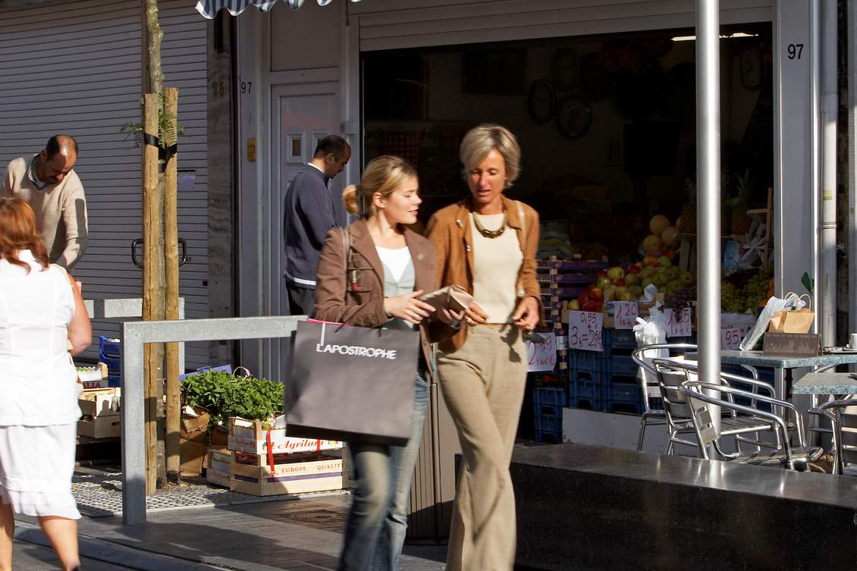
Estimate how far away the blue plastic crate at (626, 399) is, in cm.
1085.9
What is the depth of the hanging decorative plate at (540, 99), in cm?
1175.0
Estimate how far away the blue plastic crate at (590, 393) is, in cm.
1111.7
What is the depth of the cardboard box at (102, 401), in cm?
1064.8
